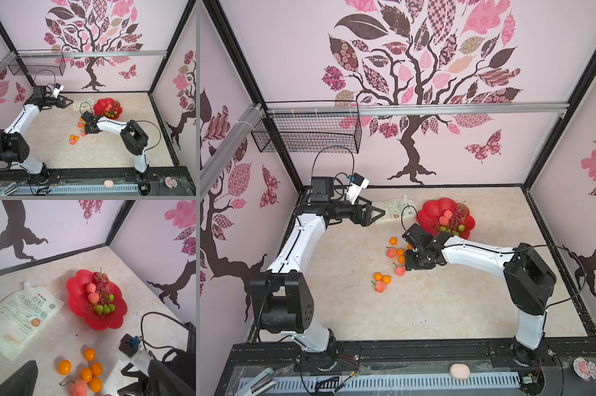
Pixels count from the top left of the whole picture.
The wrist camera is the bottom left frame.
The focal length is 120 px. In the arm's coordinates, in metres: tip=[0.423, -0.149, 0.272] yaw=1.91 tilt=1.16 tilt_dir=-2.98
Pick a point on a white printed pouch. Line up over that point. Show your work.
White printed pouch: at (16, 318)
Going straight down, the gripper lands at: (49, 388)
Offset right in the image ~ -0.119 m
Offset up in the image ~ 0.143 m
Image right, in the arm's axes = (cos(yaw), sin(yaw)) = (cos(1.91), sin(1.91)) = (-0.333, 0.943)
Image up, in the arm's axes = (-sin(yaw), cos(yaw)) = (-0.943, -0.333)
Move = offset right * image right + offset up * image up = -0.119 * (-0.333, 0.943) + 0.143 * (-0.943, -0.333) = (-0.095, -0.160) m
New position = tip + move = (0.423, -0.149) + (-0.095, -0.160) = (0.328, -0.309) m
Distance to move = sqrt((-0.095)**2 + (-0.160)**2) = 0.186 m
Lined up to begin with (within 0.02 m)? 0.186 >= 0.02, so no
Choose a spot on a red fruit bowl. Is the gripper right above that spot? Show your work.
Red fruit bowl: at (78, 302)
Going straight down, the gripper lands at: (49, 388)
Offset right in the image ~ 0.053 m
Offset up in the image ~ 0.253 m
Image right, in the arm's axes = (cos(yaw), sin(yaw)) = (cos(1.91), sin(1.91)) = (-0.333, 0.943)
Image up, in the arm's axes = (-sin(yaw), cos(yaw)) = (-0.943, -0.333)
Move = offset right * image right + offset up * image up = 0.053 * (-0.333, 0.943) + 0.253 * (-0.943, -0.333) = (-0.256, -0.034) m
New position = tip + move = (0.423, -0.149) + (-0.256, -0.034) = (0.167, -0.183) m
Distance to move = sqrt((-0.256)**2 + (-0.034)**2) = 0.258 m
Lined up (within 0.02 m)? 0.258 >= 0.02, so no
